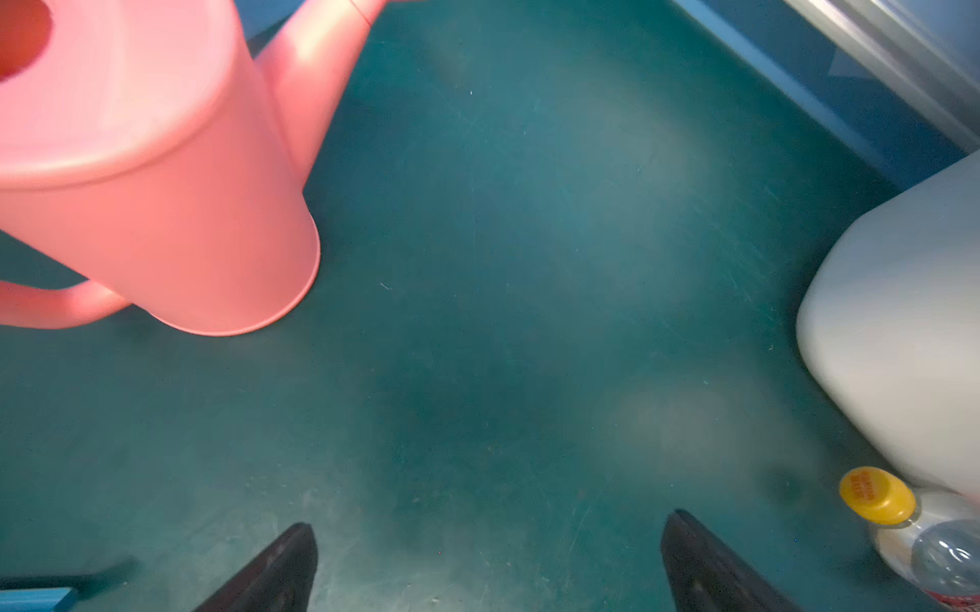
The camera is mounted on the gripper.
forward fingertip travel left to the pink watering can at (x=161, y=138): 3.7 centimetres
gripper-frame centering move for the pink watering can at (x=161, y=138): left 8.0 centimetres; up 8.9 centimetres
